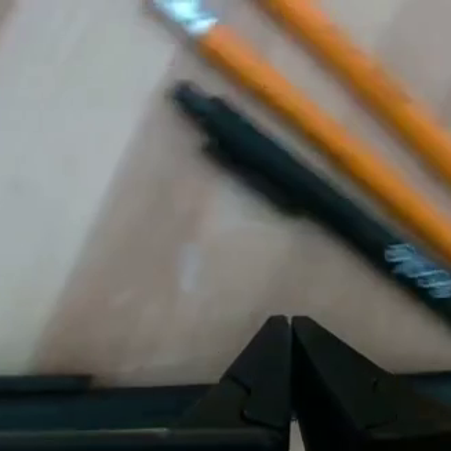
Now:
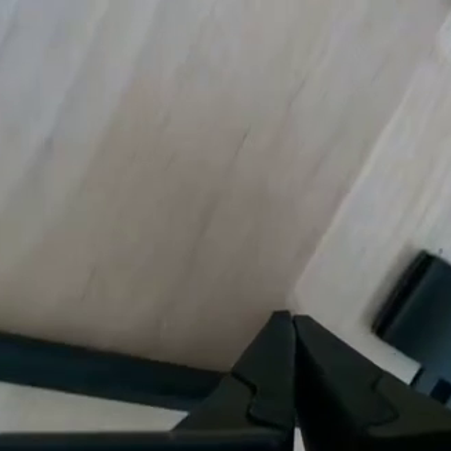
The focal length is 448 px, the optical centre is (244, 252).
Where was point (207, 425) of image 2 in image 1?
on the gripper
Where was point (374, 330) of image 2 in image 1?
out of view
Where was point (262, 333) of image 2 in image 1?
on the gripper
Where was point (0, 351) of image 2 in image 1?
moved
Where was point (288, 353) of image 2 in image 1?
on the gripper
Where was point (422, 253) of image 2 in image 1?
out of view
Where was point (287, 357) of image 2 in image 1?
on the gripper
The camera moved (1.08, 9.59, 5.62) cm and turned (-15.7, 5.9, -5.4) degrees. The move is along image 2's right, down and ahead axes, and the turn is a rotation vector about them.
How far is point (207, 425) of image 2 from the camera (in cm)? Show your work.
Same point in image 1: it moves with the camera, so can't triangulate
Depth by eye ≈ 5.9 cm
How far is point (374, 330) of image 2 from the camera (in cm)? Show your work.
Same point in image 1: out of view, so can't triangulate
Depth by eye ≈ 11.5 cm
